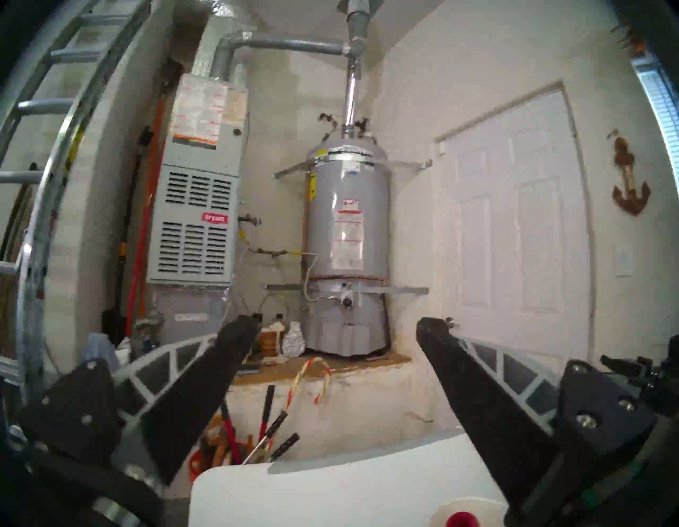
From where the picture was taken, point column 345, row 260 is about 163 centimeters away.
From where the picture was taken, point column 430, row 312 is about 161 centimeters away.
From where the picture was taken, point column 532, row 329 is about 109 centimeters away.
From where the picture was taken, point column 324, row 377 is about 130 centimeters away.
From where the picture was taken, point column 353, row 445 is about 140 centimeters away.
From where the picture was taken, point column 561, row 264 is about 101 centimeters away.
